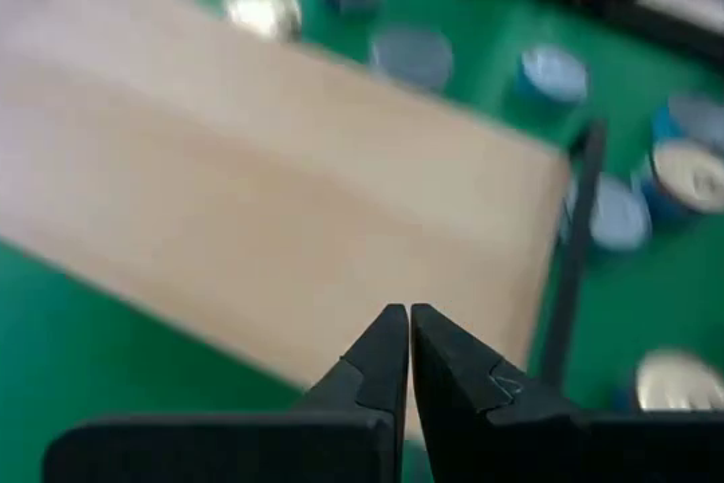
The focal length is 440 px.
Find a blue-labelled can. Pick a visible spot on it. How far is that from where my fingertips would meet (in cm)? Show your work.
Where the fingertips would meet: at (410, 321), depth ≈ 11.0 cm
Blue-labelled can: at (683, 180), depth ≈ 42.0 cm
Ahead = object depth - fingertip depth = 42.0 - 11.0 = 31.0 cm
Right of the fingertips ≈ 29.5 cm
Down from the fingertips ≈ -8.3 cm
Distance = √(ahead² + right² + down²) = √(31.0² + 29.5² + (-8.3)²) = 43.6 cm
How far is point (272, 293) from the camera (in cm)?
21.7
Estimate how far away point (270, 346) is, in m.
0.205
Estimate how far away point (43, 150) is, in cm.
22.7
